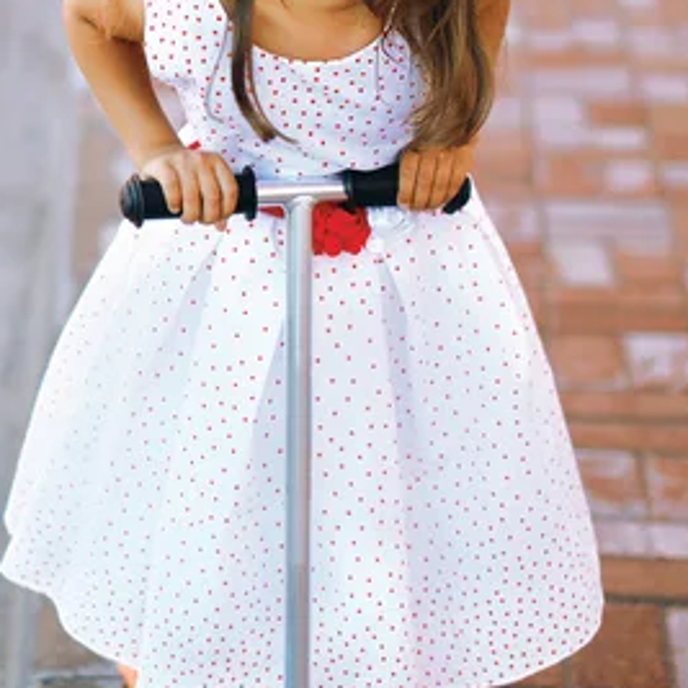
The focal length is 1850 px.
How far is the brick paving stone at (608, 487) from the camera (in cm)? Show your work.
Opposite edges: (612, 449), (612, 516)
Real size ≈ 11.0 cm
Size in pixels = 516 - 449 = 67 px
Depth = focal length · real size / size in pixels = 1850 · 11.0 / 67 = 303.7 cm
